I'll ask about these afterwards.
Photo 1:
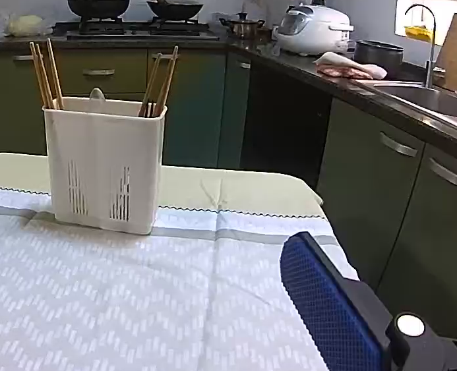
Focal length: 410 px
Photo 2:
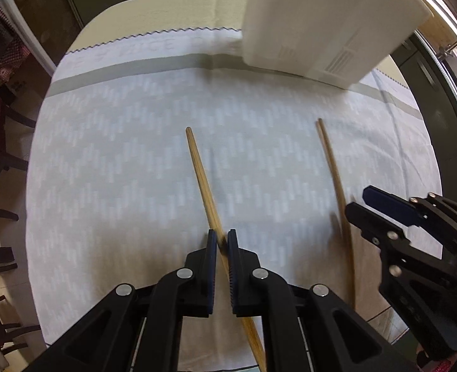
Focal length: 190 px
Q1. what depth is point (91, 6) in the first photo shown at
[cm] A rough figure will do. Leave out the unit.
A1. 178

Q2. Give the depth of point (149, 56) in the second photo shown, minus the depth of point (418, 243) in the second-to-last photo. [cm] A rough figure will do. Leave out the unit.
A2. -76

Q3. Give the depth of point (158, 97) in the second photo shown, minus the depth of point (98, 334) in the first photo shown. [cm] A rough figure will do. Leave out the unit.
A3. -21

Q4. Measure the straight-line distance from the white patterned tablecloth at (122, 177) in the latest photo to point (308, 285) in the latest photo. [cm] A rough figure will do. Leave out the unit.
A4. 17

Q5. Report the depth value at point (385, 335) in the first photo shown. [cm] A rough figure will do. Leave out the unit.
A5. 8

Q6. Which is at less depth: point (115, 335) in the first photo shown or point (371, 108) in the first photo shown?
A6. point (115, 335) in the first photo shown

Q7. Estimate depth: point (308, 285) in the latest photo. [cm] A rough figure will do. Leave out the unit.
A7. 14

